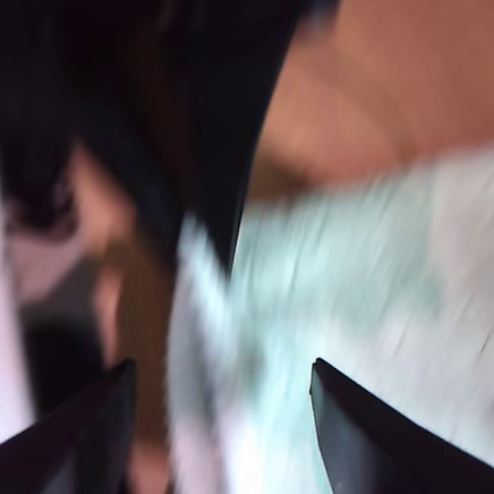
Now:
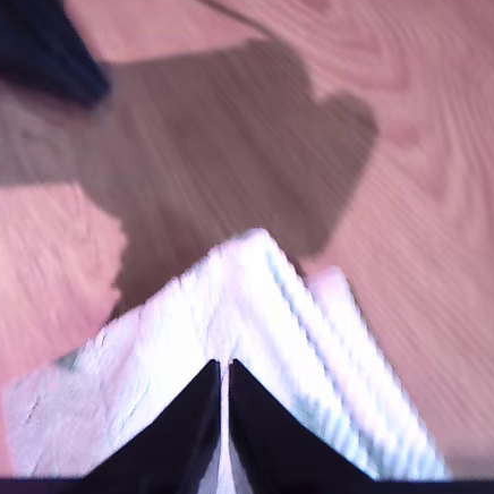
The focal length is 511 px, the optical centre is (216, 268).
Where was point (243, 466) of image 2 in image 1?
on the gripper
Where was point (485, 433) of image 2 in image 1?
out of view
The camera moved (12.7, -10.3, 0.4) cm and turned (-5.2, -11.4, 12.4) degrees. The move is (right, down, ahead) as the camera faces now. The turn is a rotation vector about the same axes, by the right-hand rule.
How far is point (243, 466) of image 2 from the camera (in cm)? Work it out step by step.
Match in image 1: it moves with the camera, so can't triangulate
Estimated depth ≈ 10.0 cm
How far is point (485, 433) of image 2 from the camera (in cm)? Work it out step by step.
Match in image 1: out of view, so can't triangulate
Estimated depth ≈ 19.7 cm
